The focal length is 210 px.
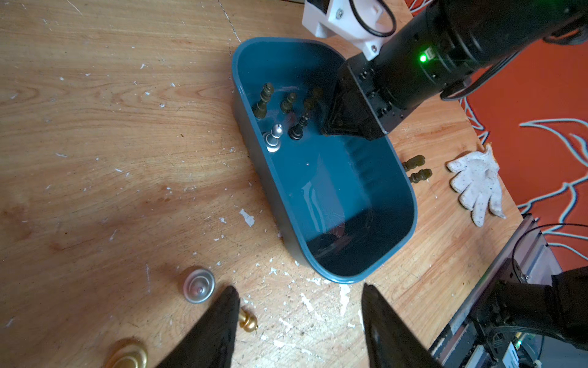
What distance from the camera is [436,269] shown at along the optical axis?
31.8 centimetres

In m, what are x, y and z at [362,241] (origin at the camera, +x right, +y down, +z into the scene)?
(0.081, 0.073, 0.255)

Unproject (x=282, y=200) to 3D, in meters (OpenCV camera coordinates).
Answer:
(-0.012, 0.017, 0.168)

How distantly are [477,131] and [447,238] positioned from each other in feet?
1.329

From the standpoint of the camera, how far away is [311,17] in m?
0.207

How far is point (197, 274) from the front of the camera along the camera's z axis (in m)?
0.177

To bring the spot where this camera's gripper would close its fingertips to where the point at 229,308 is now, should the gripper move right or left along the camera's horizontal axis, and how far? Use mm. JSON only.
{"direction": "left", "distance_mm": 28}

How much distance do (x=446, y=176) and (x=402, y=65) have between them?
13.29 inches

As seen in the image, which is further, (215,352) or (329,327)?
(329,327)

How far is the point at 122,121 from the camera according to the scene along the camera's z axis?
196 millimetres

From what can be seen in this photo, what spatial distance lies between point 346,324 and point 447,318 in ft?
0.588

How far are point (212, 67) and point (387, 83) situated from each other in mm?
208

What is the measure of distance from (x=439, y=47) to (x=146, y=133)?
25.7 centimetres

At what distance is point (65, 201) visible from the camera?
16.2 cm

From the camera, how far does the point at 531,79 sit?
0.476 metres

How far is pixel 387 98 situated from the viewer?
185 mm

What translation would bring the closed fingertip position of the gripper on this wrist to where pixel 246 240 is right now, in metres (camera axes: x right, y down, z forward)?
(-0.053, 0.010, 0.116)

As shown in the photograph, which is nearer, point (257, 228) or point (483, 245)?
point (257, 228)

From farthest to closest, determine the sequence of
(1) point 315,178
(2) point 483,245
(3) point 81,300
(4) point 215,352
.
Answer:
(2) point 483,245, (1) point 315,178, (3) point 81,300, (4) point 215,352

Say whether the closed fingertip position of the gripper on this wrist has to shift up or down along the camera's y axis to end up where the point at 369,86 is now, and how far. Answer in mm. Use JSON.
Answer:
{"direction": "up", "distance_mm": 128}

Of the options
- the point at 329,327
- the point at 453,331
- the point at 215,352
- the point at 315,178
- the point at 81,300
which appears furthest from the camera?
the point at 453,331

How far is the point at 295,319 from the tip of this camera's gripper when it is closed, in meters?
0.141

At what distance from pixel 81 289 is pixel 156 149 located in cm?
11.6

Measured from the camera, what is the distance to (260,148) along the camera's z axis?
17.6 centimetres

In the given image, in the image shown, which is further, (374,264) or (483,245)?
(483,245)

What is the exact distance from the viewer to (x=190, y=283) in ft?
0.569

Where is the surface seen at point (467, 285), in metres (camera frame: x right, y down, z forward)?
(0.280, 0.164, 0.337)
